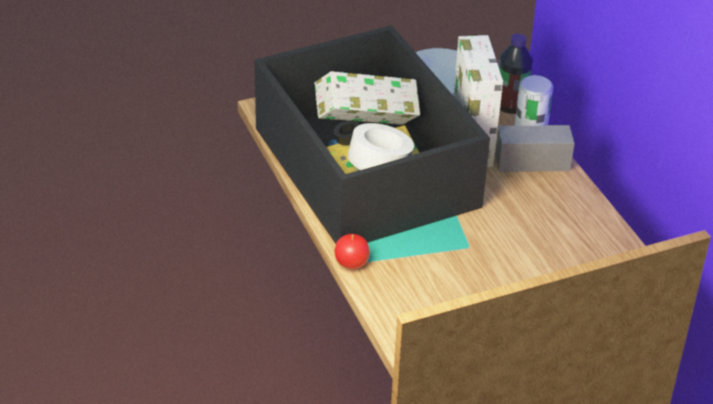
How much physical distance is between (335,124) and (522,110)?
379 millimetres

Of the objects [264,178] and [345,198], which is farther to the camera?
[264,178]

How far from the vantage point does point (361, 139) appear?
272.8 centimetres

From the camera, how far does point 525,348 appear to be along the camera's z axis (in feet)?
8.314

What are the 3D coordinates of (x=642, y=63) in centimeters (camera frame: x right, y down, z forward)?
(55.4, -26.8, 285.5)

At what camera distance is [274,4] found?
4942 mm

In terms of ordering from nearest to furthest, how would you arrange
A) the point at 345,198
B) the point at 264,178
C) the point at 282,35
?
the point at 345,198, the point at 264,178, the point at 282,35

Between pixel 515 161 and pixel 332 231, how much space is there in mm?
412

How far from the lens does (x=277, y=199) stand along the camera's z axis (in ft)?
13.712

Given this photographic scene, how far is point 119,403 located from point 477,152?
1.318 meters

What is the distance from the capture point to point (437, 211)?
276.0 centimetres

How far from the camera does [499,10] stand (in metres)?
4.953

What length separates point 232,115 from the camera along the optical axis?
447.1 cm

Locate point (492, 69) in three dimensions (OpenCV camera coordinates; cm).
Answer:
(25.7, -25.1, 279.7)

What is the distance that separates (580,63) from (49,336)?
5.076 ft

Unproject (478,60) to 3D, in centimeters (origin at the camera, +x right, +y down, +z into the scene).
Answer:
(23.4, -27.1, 281.9)

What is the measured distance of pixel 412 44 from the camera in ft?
15.707

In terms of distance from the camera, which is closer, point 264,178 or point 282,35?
point 264,178

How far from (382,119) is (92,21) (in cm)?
223.4

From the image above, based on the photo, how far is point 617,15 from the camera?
114.27 inches

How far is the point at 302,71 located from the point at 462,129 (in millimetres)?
362

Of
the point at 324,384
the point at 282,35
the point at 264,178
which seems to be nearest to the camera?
the point at 324,384

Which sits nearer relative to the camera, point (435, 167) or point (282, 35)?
point (435, 167)
